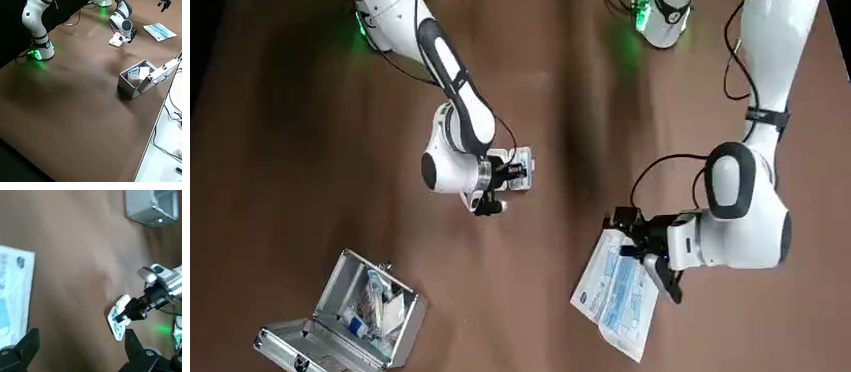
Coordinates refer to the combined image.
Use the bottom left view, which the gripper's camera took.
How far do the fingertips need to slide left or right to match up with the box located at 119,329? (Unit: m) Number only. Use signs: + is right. 0.108
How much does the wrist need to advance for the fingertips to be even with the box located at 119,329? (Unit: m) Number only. 0.369
